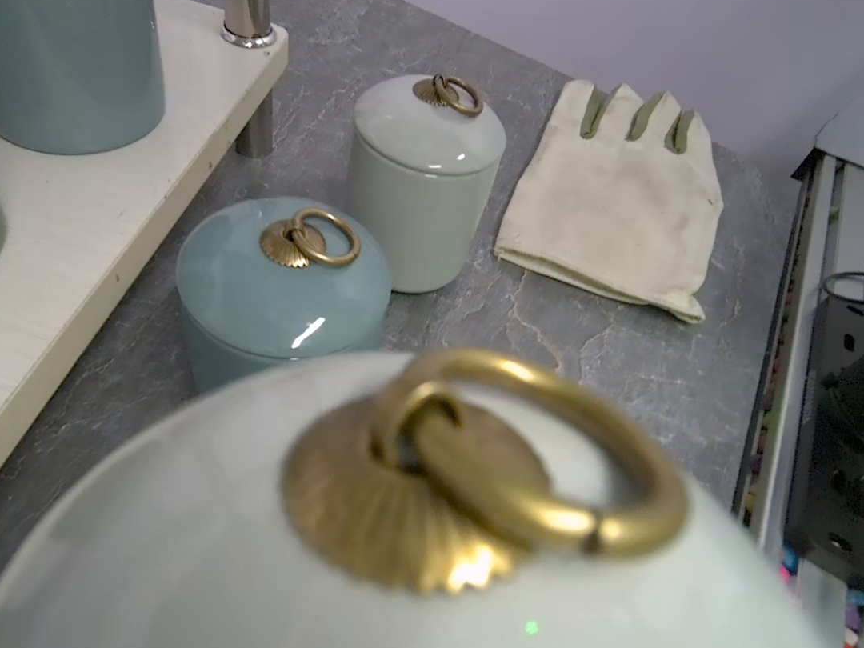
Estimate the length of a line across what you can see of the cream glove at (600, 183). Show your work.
True size ≈ 13.3 cm
Edge pixels: (530, 162), (719, 220)
Size in pixels = √((719 - 530)² + (220 - 162)²) = 198 px
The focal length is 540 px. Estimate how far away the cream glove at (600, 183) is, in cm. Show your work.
Depth = focal length × true size / size in pixels = 540 × 13.3 / 198 = 36.3 cm
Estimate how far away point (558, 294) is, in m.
0.321
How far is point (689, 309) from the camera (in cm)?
31.8
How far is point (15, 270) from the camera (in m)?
0.187
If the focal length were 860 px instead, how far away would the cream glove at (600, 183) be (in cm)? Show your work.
Depth = focal length × true size / size in pixels = 860 × 13.3 / 198 = 57.8 cm
